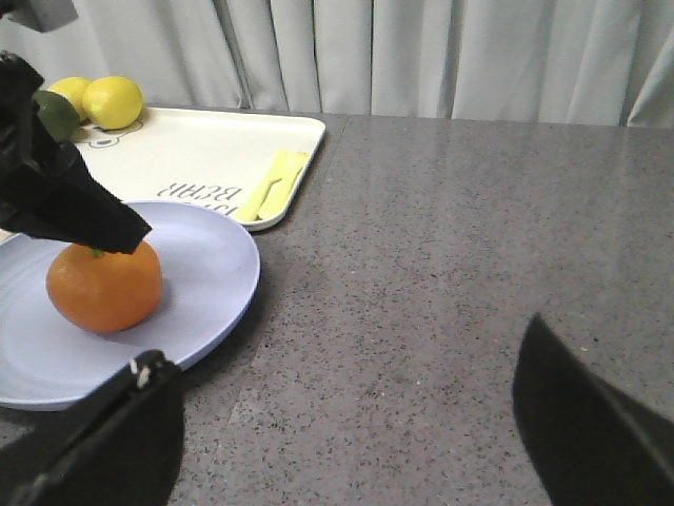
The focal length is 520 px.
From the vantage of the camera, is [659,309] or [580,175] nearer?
[659,309]

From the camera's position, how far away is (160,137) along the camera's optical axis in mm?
665

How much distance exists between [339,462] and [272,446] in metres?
0.041

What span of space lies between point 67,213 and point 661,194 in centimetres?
54.6

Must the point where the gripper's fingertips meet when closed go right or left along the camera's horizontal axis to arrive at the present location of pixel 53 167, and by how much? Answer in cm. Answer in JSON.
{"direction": "left", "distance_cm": 14.6}

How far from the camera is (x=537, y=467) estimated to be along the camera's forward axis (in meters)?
0.106

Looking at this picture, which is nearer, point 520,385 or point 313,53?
point 520,385

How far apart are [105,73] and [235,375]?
609mm

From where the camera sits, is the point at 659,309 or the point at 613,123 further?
the point at 613,123

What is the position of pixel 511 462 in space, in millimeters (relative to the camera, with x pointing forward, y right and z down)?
(295, 100, 125)

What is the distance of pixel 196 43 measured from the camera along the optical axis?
72.5cm

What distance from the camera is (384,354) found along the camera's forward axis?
14.24 inches

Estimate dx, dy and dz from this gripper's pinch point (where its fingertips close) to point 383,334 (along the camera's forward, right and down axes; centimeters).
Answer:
(26.1, 3.3, 3.6)

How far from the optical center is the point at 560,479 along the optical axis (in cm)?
9.6

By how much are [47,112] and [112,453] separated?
62.7 centimetres

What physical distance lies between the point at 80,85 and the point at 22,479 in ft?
2.308

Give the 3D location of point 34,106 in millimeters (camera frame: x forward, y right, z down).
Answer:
(263, -151, -67)

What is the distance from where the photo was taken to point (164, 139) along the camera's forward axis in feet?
2.163

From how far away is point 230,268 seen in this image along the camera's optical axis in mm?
426

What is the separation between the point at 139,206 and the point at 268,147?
207 mm

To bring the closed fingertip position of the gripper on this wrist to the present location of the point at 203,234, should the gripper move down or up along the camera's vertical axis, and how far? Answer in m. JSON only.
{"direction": "up", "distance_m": 0.037}

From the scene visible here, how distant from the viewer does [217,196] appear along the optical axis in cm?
54.0

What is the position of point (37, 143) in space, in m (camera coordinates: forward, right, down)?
(0.261, -0.148, -0.048)

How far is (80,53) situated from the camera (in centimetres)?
76.5

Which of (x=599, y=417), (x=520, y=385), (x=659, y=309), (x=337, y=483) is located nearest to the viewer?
(x=599, y=417)

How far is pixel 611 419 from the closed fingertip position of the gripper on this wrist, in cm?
5.4

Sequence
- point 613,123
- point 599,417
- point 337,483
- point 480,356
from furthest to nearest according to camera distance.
point 613,123
point 480,356
point 337,483
point 599,417
